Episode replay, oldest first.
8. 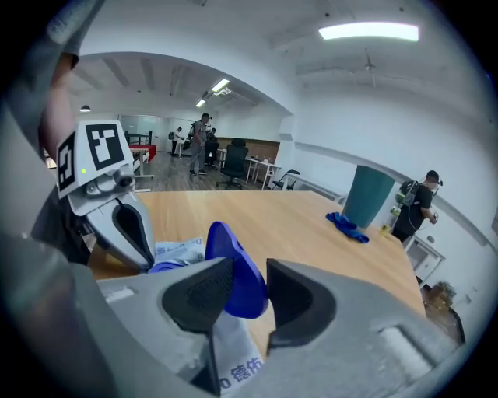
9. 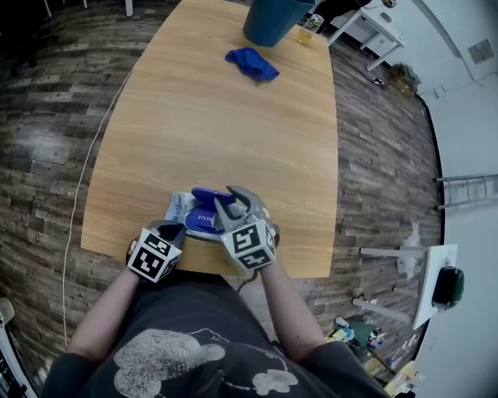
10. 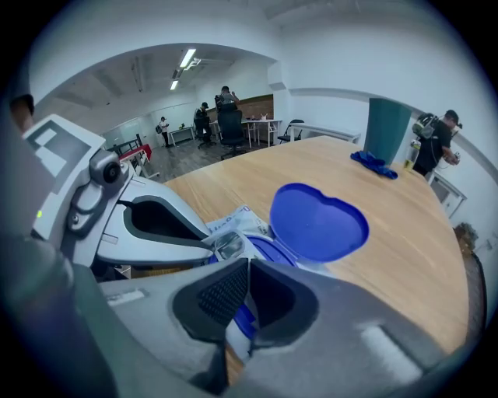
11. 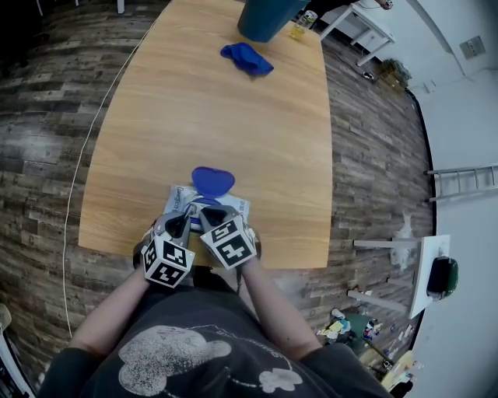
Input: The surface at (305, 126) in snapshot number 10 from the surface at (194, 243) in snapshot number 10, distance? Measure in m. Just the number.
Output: 1.98
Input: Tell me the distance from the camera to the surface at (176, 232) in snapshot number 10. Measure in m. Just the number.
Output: 0.12
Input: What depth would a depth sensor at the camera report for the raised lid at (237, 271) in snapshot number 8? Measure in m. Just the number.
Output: 0.10
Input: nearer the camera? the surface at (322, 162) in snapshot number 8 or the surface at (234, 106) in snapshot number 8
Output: surface at (322, 162) in snapshot number 8
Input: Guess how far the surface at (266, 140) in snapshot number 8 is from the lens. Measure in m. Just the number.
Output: 3.31
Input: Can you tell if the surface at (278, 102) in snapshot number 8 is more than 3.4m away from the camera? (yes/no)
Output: no
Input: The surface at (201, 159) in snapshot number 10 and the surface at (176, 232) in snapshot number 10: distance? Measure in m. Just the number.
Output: 2.98
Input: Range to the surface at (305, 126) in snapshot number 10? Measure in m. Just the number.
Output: 1.48
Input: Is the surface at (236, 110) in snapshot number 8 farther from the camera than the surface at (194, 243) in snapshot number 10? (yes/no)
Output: yes
